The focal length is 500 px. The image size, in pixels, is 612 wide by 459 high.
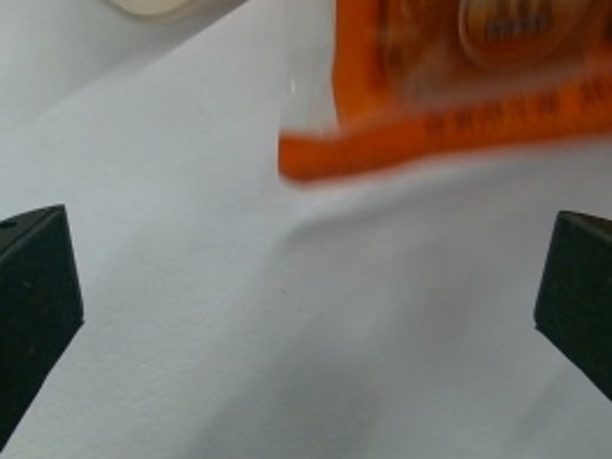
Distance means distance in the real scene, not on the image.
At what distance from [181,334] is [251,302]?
0.079 feet

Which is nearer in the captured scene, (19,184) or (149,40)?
(19,184)

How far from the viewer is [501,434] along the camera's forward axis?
13.3 cm

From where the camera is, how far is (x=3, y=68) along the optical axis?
0.24m

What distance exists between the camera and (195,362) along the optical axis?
150 millimetres

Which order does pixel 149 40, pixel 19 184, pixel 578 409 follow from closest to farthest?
pixel 578 409
pixel 19 184
pixel 149 40

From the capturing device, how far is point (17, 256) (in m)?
0.07

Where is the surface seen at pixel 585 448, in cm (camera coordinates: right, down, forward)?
(7.1, 5.6, 13.0)

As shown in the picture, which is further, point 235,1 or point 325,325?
point 235,1

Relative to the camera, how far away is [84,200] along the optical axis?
189 millimetres

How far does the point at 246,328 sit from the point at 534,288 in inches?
3.47

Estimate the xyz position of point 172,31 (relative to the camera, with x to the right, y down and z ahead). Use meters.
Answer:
(-0.066, -0.097, 0.244)

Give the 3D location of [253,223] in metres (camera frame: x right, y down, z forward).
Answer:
(-0.019, -0.002, 0.177)

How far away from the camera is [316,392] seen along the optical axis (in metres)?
0.14

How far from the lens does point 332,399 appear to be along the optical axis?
14.1 cm

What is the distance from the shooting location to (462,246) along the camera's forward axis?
0.542 feet

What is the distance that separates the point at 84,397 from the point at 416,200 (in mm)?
125

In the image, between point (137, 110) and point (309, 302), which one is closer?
point (309, 302)

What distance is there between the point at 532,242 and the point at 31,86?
0.22m

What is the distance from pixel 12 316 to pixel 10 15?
10.36 inches

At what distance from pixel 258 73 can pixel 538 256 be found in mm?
135

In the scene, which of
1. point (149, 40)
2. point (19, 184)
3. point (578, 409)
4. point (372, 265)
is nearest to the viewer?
point (578, 409)

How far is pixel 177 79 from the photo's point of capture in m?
0.22
